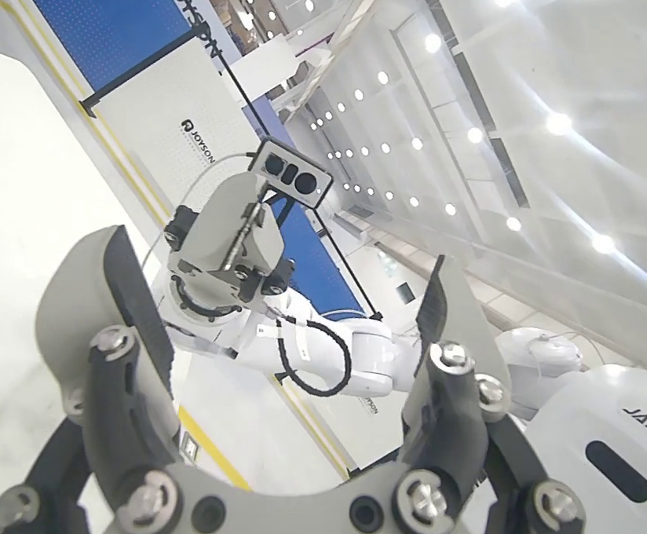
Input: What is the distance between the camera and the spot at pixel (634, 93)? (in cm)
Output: 627.9 centimeters
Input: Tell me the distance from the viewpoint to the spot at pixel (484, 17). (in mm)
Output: 7506 millimeters
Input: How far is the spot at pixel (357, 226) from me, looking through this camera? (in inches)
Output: 364.5 inches
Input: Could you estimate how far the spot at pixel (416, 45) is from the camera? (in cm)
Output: 823.6 centimeters
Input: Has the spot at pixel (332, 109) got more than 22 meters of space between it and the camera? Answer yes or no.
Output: no
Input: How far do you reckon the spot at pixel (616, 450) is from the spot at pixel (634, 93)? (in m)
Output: 8.329 meters
